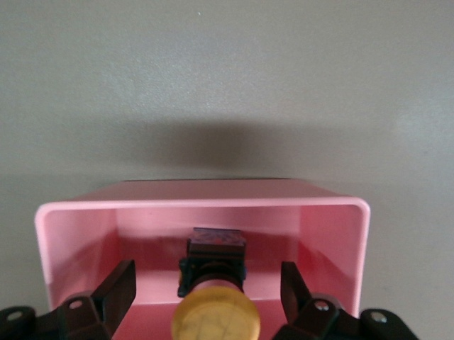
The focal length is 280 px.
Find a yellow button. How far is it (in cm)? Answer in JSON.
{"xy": [213, 313], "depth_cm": 11.6}
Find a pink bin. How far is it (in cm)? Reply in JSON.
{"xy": [291, 219], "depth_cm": 19.7}
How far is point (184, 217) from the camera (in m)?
0.19
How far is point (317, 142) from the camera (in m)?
0.19
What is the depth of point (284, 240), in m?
0.20
